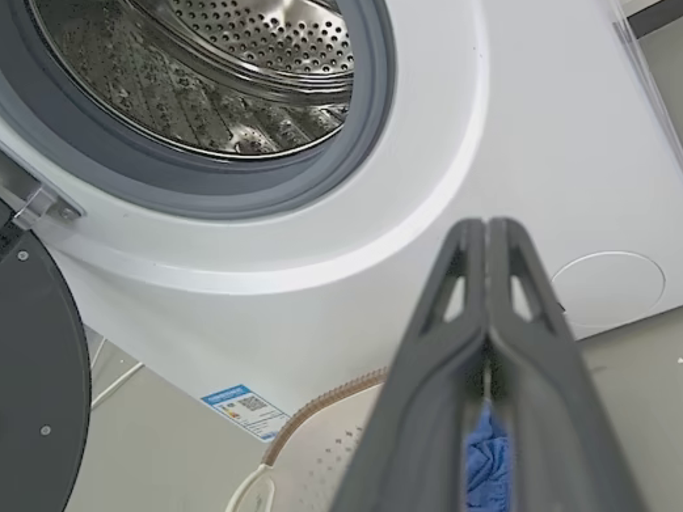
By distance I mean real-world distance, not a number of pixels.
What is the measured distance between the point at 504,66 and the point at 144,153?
1.209 feet

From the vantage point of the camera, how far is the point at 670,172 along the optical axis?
1.599 feet

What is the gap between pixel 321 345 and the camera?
71.8cm

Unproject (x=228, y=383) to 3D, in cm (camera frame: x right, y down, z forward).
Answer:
(-12.6, 14.4, 79.9)

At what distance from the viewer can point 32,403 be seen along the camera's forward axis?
0.62 metres

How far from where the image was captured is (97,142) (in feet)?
2.07

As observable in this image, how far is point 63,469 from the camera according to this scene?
641mm

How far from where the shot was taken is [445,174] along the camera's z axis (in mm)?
544

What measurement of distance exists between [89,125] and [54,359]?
0.691ft

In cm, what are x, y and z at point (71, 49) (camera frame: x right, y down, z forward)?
(-26.8, -21.0, 69.7)

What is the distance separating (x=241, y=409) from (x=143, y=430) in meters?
0.42

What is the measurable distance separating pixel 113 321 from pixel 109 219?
135 millimetres

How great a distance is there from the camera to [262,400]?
0.81 m

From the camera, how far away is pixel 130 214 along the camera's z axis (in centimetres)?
64.9

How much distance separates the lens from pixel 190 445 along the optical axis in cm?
106.5

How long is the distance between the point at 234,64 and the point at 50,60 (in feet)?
1.17

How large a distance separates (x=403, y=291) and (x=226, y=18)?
1.625 ft

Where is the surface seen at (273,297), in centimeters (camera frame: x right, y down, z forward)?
(-6.5, 4.0, 67.3)
